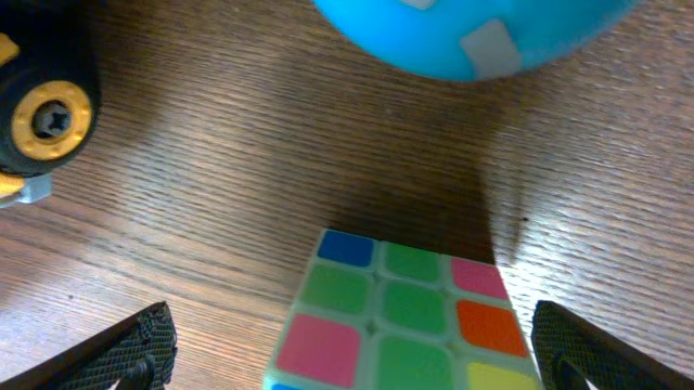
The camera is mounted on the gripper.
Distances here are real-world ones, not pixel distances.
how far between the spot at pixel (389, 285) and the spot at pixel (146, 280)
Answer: 10.1 cm
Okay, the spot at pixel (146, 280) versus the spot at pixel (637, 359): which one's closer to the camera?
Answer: the spot at pixel (637, 359)
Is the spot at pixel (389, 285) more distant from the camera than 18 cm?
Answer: no
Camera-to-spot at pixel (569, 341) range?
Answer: 7.8 cm
